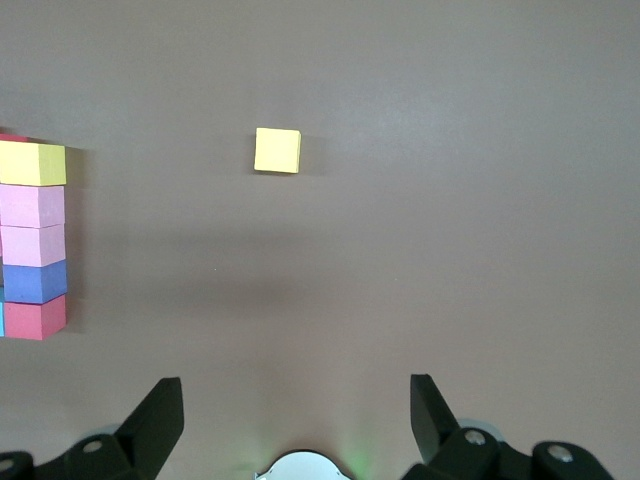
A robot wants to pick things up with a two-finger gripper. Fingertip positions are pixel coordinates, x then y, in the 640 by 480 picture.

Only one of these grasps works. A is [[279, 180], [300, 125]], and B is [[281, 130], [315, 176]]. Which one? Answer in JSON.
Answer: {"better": "A", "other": "finger_hits_object"}

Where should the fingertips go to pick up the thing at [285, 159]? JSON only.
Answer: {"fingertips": [[252, 149], [306, 153]]}

